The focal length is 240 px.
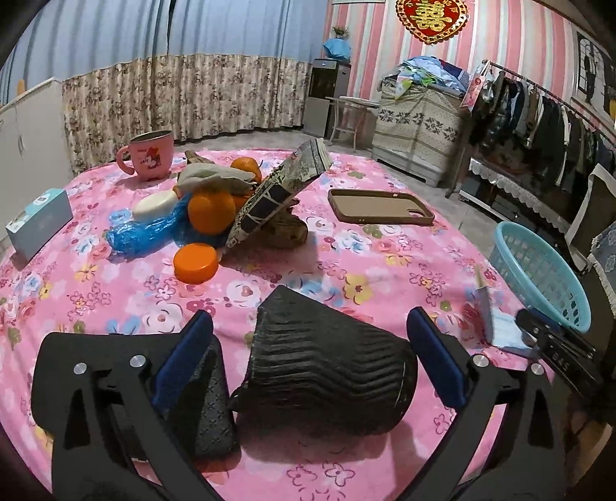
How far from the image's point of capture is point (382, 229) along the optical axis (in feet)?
0.892

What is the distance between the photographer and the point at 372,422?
0.252 feet

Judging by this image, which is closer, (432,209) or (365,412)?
(365,412)

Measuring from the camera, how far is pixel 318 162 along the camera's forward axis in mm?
171

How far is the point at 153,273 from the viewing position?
0.171 metres

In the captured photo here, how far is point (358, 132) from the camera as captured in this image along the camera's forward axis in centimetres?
246.7

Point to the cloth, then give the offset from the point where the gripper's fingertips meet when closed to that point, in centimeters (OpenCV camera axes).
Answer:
(116, 293), offset (-15.8, 0.5, 1.5)

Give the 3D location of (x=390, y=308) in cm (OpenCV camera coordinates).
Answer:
(6.3, 4.8, 17.1)

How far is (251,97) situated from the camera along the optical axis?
2.251 meters

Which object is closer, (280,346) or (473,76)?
(280,346)

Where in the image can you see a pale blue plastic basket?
(539, 274)

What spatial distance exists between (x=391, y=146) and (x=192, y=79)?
2.027 meters

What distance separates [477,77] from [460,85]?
0.232m

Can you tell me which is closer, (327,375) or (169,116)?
(327,375)

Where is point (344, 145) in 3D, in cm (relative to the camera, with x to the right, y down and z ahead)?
(40.2, -110.7, 248.1)

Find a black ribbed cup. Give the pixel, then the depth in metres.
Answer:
(331, 366), 0.081 metres

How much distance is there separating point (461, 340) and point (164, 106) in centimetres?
245.7

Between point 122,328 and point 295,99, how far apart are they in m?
3.116

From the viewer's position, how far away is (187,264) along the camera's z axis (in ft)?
0.569

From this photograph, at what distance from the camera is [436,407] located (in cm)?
11.1
